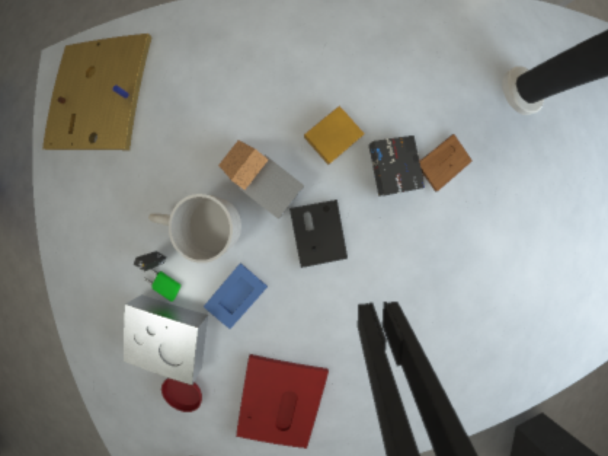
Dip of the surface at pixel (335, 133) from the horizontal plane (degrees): 0 degrees
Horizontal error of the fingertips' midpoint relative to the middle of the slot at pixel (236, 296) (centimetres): 15 cm
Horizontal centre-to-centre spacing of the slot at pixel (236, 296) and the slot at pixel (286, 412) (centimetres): 21 cm
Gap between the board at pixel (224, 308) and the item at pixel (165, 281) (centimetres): 4 cm
